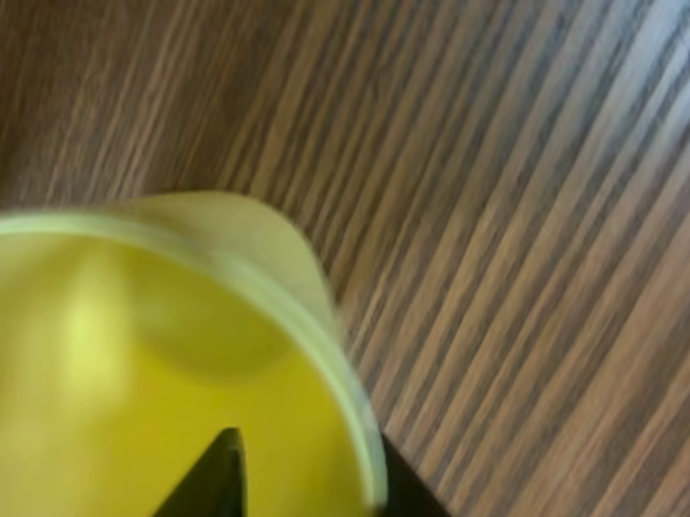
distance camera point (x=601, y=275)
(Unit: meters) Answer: 0.147
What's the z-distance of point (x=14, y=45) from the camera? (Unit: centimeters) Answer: 13.2
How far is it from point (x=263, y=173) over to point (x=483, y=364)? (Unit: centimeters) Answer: 8.0
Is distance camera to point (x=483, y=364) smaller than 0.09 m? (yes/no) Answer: no
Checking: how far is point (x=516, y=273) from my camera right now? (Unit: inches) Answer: 5.8
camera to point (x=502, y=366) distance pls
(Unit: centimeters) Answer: 15.4
